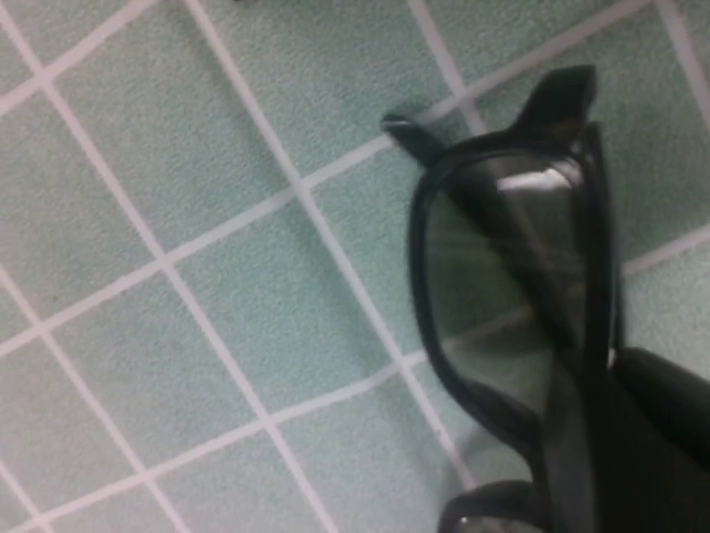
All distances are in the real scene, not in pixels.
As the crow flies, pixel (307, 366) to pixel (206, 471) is 44 mm.
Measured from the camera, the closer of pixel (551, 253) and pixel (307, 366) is pixel (551, 253).
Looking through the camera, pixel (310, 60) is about 145 mm away.
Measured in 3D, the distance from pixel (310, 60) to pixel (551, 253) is 67 mm.
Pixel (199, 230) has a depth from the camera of 162 mm.
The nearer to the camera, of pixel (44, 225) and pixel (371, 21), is pixel (371, 21).
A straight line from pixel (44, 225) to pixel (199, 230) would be 40 mm long.
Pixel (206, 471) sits 184 mm from the camera.
